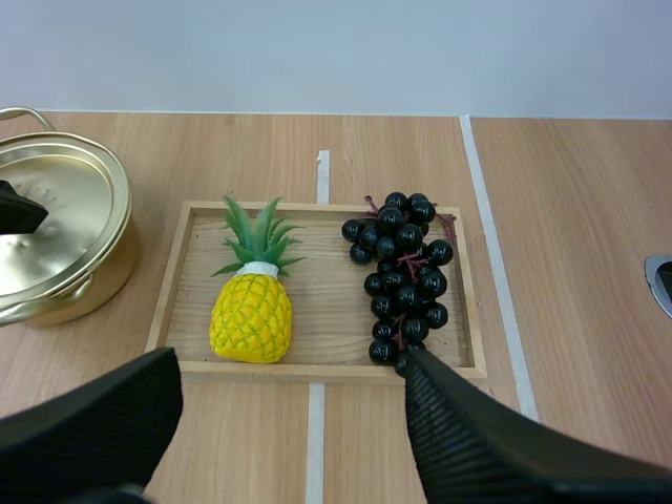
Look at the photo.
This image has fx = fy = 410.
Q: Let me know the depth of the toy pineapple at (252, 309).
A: 28.3cm.
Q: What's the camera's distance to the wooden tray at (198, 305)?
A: 34.5cm.
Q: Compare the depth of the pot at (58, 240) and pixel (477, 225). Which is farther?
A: Pixel (477, 225).
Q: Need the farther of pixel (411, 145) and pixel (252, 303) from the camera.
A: Pixel (411, 145).
